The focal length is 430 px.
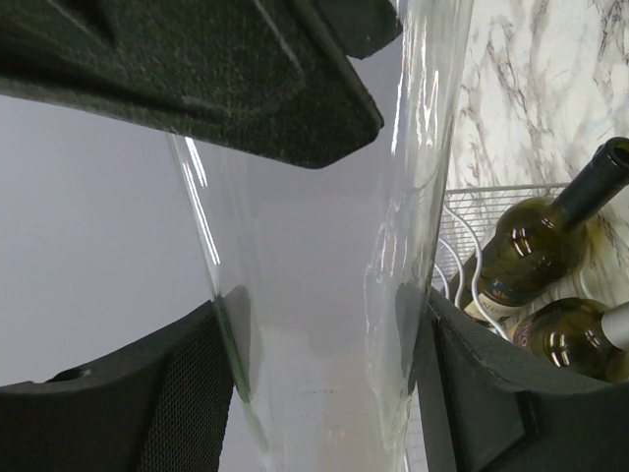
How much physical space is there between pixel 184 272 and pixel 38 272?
194 mm

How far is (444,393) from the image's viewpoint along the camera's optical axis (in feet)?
0.30

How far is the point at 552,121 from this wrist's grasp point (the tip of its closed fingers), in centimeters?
35.2

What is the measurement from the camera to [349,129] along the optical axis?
0.06m

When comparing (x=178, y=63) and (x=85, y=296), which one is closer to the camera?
(x=178, y=63)

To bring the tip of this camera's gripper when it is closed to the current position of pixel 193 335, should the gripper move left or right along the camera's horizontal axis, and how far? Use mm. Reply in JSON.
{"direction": "left", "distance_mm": 32}

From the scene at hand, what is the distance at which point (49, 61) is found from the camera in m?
0.06

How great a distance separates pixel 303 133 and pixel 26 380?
0.68m

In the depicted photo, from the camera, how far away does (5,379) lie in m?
0.59

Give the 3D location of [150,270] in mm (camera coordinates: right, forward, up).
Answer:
(-236, 635, -51)

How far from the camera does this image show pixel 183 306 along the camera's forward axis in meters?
0.63

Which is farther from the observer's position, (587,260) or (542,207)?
(587,260)

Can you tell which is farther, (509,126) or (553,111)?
(509,126)

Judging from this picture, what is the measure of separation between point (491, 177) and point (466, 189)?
5.2 cm

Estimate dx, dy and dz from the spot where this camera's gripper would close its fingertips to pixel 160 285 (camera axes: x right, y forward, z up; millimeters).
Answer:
(-225, 483, -51)

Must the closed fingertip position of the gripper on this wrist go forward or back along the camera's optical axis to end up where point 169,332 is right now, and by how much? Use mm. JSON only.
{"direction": "back", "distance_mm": 48}

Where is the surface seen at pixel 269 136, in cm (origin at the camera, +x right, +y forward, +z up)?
(-0.6, 6.2, 1.4)

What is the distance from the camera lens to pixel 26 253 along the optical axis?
2.044 ft

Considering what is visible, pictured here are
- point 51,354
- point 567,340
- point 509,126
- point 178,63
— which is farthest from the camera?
point 51,354

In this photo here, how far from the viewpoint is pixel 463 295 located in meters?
0.42

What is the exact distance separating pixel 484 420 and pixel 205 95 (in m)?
0.07

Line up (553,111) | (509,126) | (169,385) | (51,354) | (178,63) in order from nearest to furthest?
(178,63) → (169,385) → (553,111) → (509,126) → (51,354)

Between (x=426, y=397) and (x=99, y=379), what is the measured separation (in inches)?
3.16

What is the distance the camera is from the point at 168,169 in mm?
672

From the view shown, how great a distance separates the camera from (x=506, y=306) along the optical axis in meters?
0.38

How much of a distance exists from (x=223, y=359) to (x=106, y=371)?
3.9cm

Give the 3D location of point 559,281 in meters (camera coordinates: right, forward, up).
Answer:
(0.205, 0.339, -0.038)
